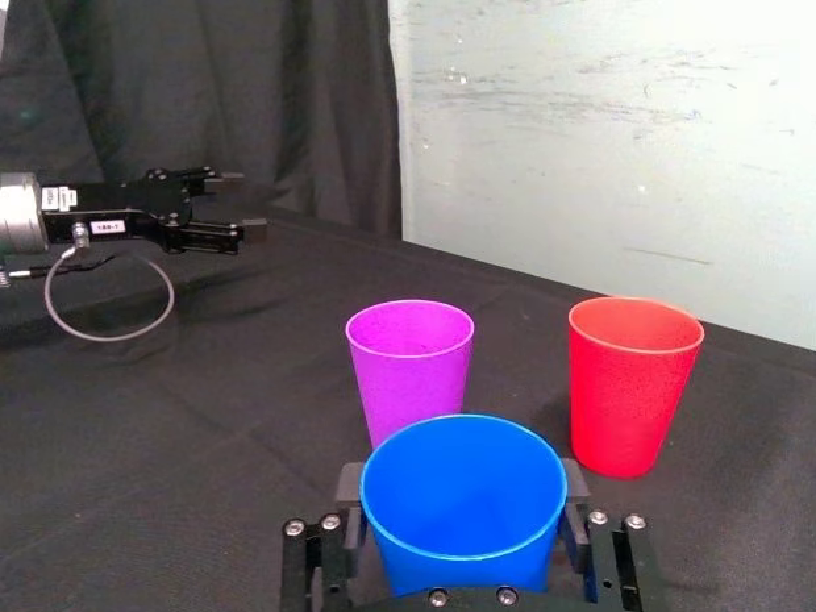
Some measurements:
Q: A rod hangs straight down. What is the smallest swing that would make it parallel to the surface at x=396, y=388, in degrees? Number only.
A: 9
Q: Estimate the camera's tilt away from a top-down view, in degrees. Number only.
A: 66
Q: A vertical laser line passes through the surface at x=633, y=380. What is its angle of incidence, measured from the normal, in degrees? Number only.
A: 82
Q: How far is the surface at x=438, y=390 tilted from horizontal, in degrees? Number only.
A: 82
